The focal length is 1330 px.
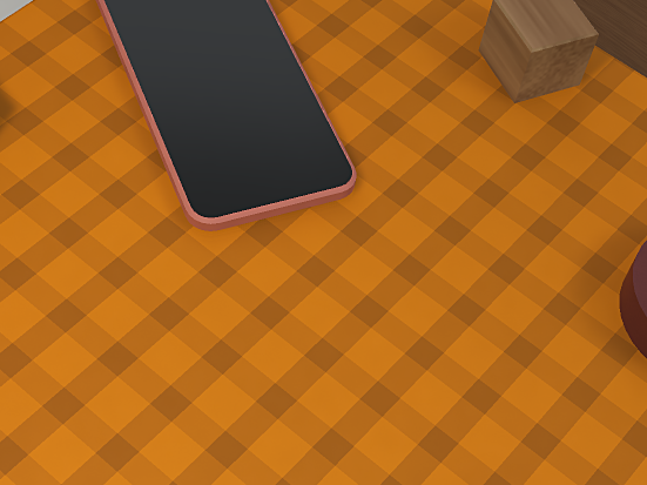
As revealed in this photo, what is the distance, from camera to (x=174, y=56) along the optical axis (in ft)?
1.958

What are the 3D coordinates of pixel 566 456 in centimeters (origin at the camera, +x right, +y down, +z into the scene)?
(9.3, 8.2, 50.8)

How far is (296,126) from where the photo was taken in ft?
1.904

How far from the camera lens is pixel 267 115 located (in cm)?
58.2

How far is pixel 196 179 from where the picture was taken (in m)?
0.557

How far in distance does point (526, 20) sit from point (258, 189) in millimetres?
145

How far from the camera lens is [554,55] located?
0.595 m

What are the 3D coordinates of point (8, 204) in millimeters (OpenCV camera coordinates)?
(-130, -16, 549)

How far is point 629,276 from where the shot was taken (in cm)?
54.3

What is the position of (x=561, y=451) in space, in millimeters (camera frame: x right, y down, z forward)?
(91, 80, 509)

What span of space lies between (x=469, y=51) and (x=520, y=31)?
0.043 m

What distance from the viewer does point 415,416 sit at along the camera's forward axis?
1.677 ft

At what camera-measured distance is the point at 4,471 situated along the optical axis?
0.479 m

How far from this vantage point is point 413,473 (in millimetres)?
497
